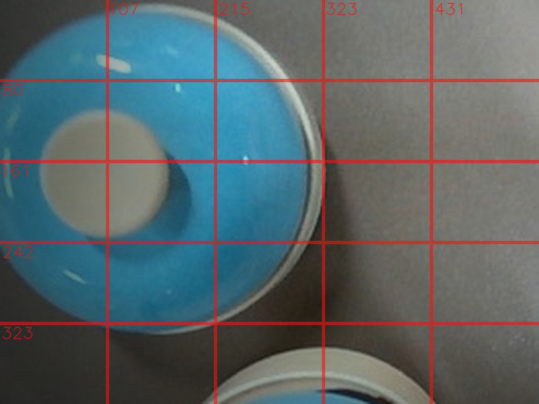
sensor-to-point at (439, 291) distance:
16 cm.
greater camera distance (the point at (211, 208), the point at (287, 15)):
The point at (287, 15).
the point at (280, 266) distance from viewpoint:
15 cm.
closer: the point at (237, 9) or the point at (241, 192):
The point at (241, 192).
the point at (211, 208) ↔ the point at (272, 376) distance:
4 cm.
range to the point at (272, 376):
15 cm.
